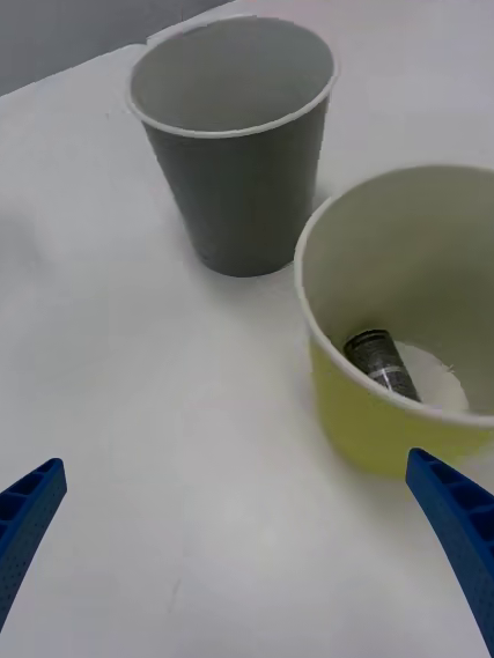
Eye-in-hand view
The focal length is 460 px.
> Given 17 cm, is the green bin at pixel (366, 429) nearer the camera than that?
no
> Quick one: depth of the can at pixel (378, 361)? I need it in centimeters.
roughly 44.3 cm
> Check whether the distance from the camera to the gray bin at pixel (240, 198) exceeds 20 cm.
yes
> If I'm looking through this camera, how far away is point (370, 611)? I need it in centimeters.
roughly 38.6 cm
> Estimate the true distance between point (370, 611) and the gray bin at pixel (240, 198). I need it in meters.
roughly 0.394 m
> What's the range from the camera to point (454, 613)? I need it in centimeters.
roughly 38.3 cm
